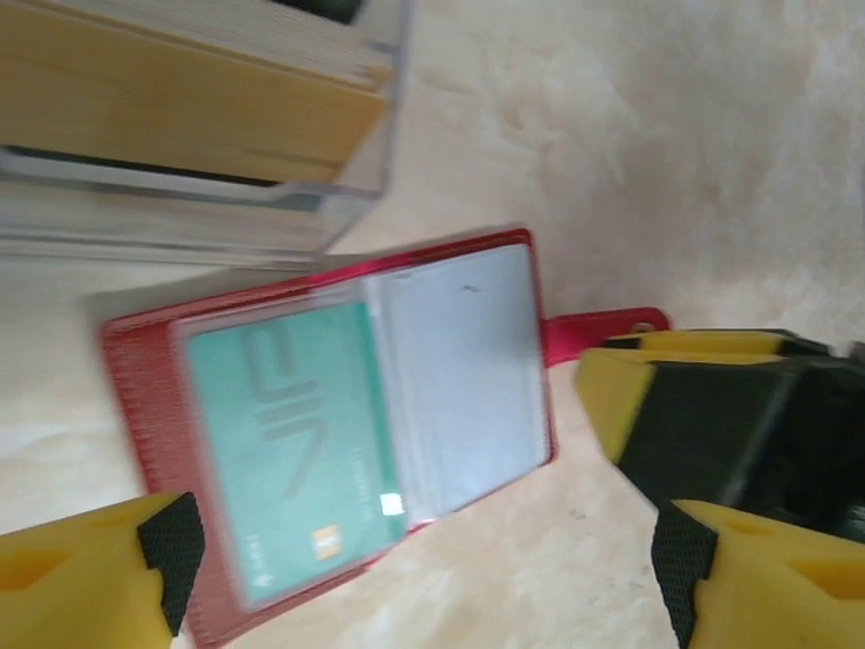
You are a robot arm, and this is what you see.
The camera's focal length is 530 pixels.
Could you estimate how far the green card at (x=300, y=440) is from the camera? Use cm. 16.4 cm from the camera.
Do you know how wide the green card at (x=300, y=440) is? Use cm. Probably around 5.6 cm.
